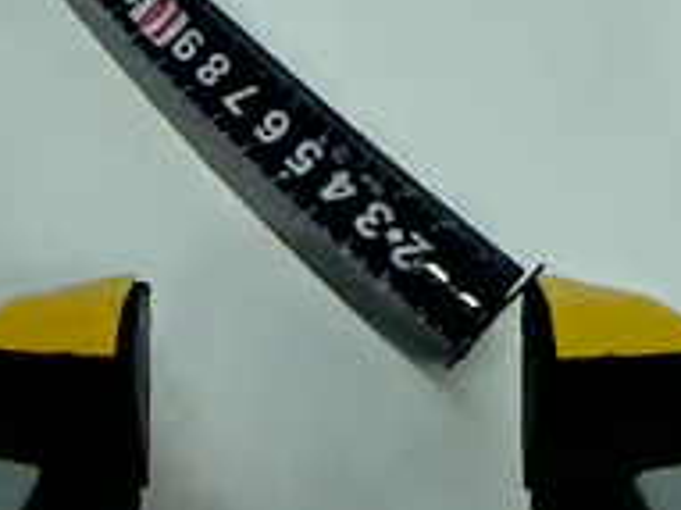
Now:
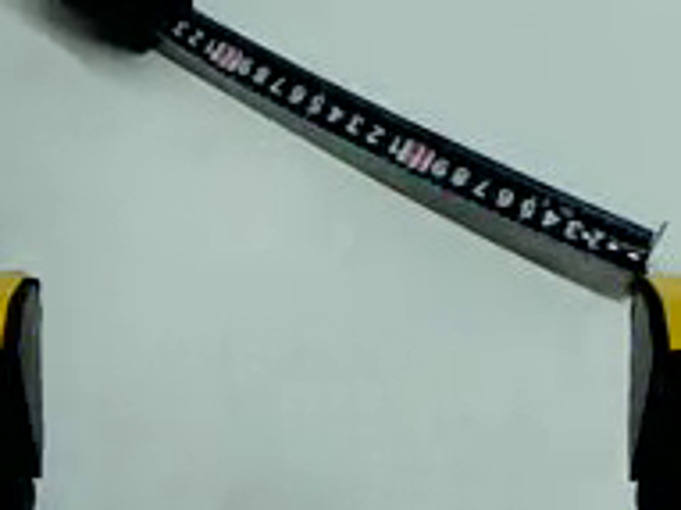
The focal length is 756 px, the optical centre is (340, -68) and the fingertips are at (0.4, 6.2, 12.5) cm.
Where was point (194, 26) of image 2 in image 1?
out of view
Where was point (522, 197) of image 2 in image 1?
[301, 134]
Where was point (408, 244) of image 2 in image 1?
[132, 131]
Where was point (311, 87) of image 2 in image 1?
out of view
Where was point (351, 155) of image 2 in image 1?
out of view
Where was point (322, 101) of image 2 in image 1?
out of view
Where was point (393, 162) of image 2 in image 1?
[123, 18]
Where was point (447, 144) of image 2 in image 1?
[207, 8]
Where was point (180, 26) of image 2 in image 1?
out of view
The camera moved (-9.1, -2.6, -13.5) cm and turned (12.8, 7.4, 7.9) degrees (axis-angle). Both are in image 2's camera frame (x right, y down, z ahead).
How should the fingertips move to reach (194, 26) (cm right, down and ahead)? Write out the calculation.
In image 1: out of view, so can't triangulate
Estimated depth ≈ 35.6 cm
Right of the camera = (x − centre x) × depth ÷ focal length = (194 − 340) × 35.6 ÷ 756 = -6.9 cm
Down from the camera = (y − centre y) × depth ÷ focal length = (26 − (-68)) × 35.6 ÷ 756 = 4.4 cm
Offset = (right, down, depth) − fingertips = (-6.9, 4.4, 35.6) − (0.4, 6.2, 12.5) = (-7.3, -1.8, 23.1) cm
If I closed now, would that point be between the fingertips? no
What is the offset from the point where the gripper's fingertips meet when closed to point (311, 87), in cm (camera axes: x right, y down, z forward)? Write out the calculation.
In image 1: out of view, so can't triangulate
Estimated depth ≈ 32.5 cm
Right of the camera = (x − centre x) × depth ÷ focal length = (311 − 340) × 32.5 ÷ 756 = -1.2 cm
Down from the camera = (y − centre y) × depth ÷ focal length = (87 − (-68)) × 32.5 ÷ 756 = 6.7 cm
Offset = (right, down, depth) − fingertips = (-1.2, 6.7, 32.5) − (0.4, 6.2, 12.5) = (-1.6, 0.5, 20.0) cm
If I closed now, would that point be between the fingertips? no
